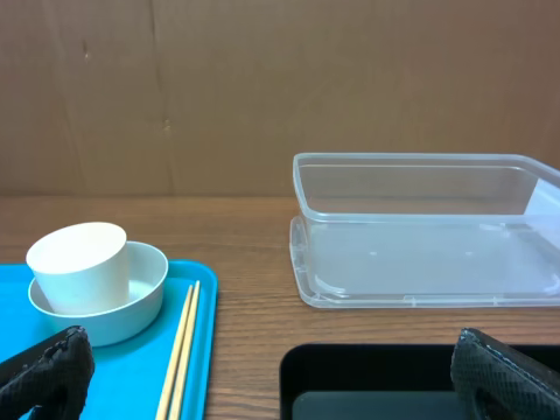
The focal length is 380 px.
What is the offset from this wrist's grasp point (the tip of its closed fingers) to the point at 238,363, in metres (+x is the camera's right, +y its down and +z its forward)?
(-0.033, 0.096, 0.226)

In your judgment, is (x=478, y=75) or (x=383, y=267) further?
(x=478, y=75)

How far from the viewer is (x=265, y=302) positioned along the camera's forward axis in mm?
394

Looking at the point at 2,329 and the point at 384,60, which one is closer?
the point at 2,329

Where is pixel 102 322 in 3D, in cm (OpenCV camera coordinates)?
(-14.8, 9.4, 31.0)

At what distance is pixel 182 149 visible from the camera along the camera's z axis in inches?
23.75

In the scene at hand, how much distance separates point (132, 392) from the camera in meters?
0.289

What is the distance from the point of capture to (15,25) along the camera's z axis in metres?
0.513

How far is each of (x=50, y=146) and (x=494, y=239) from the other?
0.630m

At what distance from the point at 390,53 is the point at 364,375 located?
447 millimetres

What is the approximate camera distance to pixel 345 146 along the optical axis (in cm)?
60.9

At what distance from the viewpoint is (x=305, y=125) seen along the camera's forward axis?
591 millimetres

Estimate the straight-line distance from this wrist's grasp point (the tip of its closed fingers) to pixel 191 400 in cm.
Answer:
22.4

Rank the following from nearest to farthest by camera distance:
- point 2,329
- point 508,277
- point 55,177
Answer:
point 2,329 < point 508,277 < point 55,177

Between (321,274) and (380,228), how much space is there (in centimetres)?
8.0

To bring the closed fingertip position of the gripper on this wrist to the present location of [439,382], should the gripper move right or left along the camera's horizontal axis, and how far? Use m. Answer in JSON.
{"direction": "right", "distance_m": 0.123}

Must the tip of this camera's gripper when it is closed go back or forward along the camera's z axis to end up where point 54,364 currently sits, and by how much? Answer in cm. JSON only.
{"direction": "back", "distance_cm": 1.7}

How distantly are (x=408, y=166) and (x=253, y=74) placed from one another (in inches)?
10.14

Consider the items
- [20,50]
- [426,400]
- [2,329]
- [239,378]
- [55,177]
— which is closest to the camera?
[426,400]

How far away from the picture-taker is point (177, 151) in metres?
0.604

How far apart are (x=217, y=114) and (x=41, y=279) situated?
0.362 meters

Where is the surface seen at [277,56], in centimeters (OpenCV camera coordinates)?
(-0.4, -22.1, 54.4)

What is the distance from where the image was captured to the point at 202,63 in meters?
0.545

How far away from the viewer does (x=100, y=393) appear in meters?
0.288

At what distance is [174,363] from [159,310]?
2.72 inches

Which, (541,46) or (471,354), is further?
(541,46)

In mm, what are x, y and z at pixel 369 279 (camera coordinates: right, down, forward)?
(90, 70, 386)
